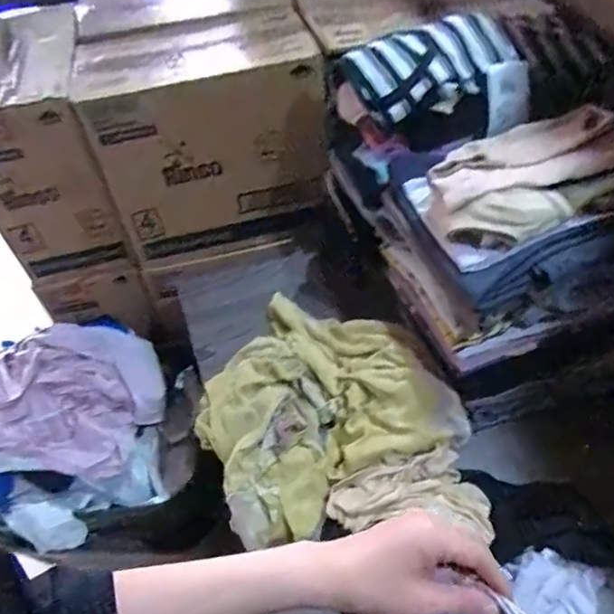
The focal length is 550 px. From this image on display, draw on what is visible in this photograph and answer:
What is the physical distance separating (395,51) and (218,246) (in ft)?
1.65

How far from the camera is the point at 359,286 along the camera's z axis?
923 mm

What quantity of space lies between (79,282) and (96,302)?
2.48 inches

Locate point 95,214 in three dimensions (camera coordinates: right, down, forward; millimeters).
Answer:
(-381, -165, 1015)

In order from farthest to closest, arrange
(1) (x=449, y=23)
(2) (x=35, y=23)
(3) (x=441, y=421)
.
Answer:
1. (2) (x=35, y=23)
2. (1) (x=449, y=23)
3. (3) (x=441, y=421)

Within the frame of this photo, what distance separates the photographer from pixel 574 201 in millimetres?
597

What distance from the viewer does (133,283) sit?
44.97 inches

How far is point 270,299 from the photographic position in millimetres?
920

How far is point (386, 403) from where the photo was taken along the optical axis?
69.7cm

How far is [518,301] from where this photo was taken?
60.5 centimetres

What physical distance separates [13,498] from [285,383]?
1.907 feet

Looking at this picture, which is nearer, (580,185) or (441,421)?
(580,185)

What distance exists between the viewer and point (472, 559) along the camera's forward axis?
0.38 metres

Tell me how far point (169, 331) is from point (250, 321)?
354 millimetres

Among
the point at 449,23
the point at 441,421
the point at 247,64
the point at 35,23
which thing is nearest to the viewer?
the point at 441,421

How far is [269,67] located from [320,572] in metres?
0.78

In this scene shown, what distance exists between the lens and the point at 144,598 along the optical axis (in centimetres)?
38.0

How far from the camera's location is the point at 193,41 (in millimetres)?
962

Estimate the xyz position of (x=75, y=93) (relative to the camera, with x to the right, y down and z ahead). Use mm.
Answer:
(-356, -326, 879)

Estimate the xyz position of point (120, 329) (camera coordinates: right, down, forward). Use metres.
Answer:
(-0.387, 0.049, 1.151)

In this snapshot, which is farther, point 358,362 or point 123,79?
point 123,79

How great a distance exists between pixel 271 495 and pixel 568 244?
0.43 meters

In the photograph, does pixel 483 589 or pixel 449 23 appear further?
pixel 449 23
